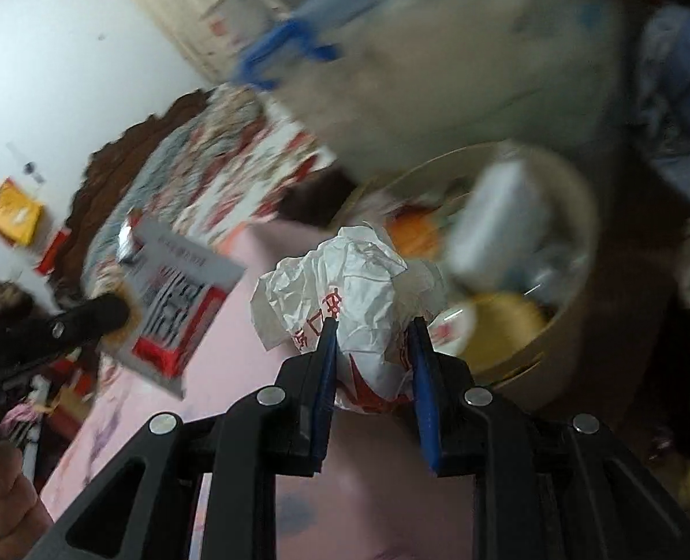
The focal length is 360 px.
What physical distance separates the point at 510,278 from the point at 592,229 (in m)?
0.065

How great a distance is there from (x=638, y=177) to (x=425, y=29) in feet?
1.260

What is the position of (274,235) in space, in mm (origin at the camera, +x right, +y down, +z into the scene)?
(-107, -66, 530)

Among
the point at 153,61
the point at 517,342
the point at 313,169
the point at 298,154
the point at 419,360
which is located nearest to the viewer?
the point at 419,360

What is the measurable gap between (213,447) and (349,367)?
4.9 centimetres

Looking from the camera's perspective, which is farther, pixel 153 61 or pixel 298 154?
pixel 153 61

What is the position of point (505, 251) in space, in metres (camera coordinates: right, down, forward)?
(0.104, -0.017, 0.214)

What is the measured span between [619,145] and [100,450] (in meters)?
0.874

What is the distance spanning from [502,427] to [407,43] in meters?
0.268

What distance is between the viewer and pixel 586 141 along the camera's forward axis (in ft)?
0.839

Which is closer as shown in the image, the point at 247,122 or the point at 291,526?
the point at 291,526

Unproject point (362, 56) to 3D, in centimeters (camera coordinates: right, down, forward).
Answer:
(1.3, -19.5, 26.7)

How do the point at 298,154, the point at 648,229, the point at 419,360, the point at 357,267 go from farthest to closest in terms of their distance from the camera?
the point at 298,154 > the point at 648,229 > the point at 357,267 > the point at 419,360

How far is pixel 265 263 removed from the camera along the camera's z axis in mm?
411

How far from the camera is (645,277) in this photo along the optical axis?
31.0 cm

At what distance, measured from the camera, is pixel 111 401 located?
0.522 m

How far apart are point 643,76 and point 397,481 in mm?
525

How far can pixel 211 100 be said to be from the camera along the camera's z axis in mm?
2101

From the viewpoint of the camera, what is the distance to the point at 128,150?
197.7 cm

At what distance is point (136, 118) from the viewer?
6.522 feet

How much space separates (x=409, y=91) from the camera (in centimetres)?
27.7

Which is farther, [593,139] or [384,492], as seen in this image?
[593,139]

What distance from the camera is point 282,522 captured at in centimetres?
17.4
